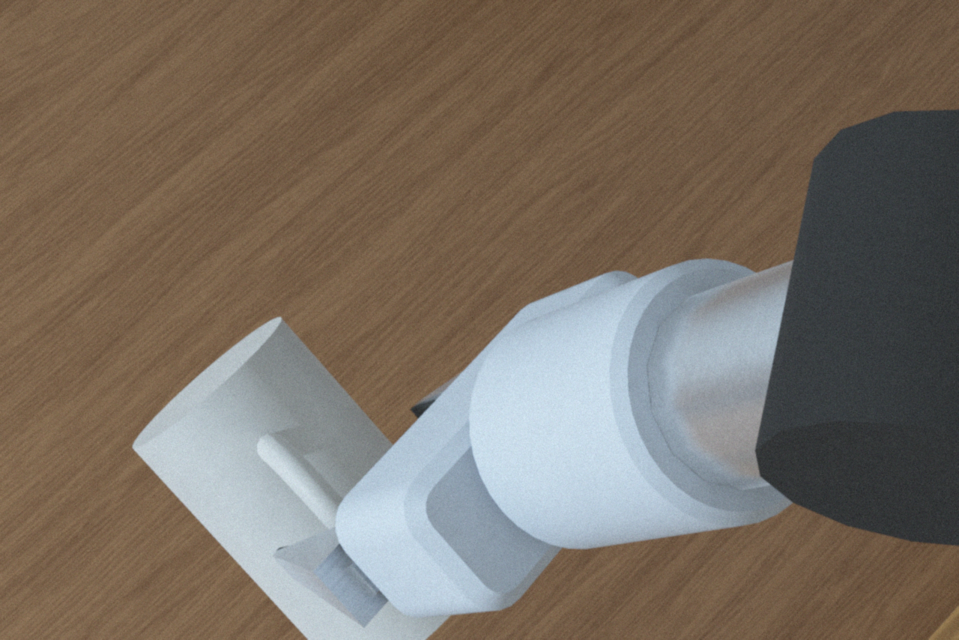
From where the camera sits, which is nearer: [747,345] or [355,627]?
[747,345]

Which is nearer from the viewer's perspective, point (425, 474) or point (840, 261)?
point (840, 261)

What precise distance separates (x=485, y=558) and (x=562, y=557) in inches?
43.80

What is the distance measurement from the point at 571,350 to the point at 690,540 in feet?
3.84

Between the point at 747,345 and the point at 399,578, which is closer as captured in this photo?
the point at 747,345

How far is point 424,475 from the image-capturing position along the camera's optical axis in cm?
45.8

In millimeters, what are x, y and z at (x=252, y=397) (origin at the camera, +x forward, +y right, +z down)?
(591, -77, 26)

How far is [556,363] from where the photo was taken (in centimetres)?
42.6

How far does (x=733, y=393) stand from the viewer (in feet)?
1.23

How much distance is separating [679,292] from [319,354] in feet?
4.08

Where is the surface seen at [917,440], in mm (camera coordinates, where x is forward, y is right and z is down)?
(319, 80, 22)

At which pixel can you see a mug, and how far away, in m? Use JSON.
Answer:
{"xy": [265, 452], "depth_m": 0.574}

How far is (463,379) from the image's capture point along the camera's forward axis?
512mm

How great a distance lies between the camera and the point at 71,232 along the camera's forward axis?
1.69 m

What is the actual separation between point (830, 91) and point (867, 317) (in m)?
1.47

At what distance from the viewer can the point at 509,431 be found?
442 mm

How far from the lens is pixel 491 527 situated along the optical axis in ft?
1.51

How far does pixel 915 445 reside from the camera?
322 millimetres
